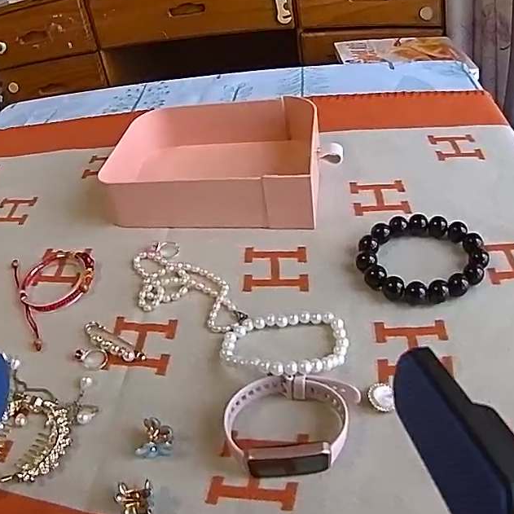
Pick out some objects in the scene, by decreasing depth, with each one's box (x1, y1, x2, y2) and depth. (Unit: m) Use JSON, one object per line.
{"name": "pink tray", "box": [99, 97, 319, 229], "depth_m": 0.459}
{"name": "pearl necklace", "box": [132, 241, 248, 335], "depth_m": 0.361}
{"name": "black bead bracelet", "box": [355, 213, 489, 305], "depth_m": 0.301}
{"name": "small hair claw clip", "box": [134, 417, 174, 459], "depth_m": 0.258}

